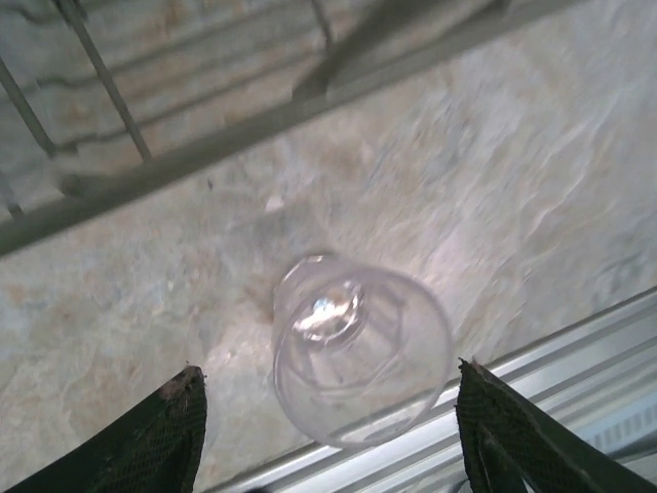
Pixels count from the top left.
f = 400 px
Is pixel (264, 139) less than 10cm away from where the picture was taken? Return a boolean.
false
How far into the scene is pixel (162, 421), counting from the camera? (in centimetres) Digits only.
7.1
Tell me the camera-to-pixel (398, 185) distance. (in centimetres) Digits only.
26.2
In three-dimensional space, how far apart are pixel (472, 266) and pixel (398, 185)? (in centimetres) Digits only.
8.1
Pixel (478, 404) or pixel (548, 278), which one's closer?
pixel (478, 404)
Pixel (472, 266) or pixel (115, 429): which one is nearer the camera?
pixel (115, 429)
